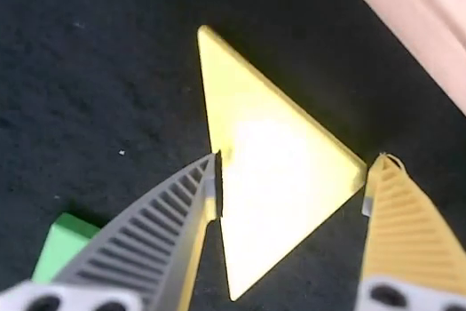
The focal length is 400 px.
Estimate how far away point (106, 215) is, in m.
0.148
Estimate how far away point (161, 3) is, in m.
0.119
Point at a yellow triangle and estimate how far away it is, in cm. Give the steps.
Position in the image: (289, 174)
Edges: (222, 162), (346, 146)
Size in the image = √((346 - 222)² + (162 - 146)²) = 125 px
Actual size ≈ 3.7 cm
Distance from the camera = focal length × actual size / size in the image = 400 × 3.7 / 125 = 11.8 cm
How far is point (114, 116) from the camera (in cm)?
13.4
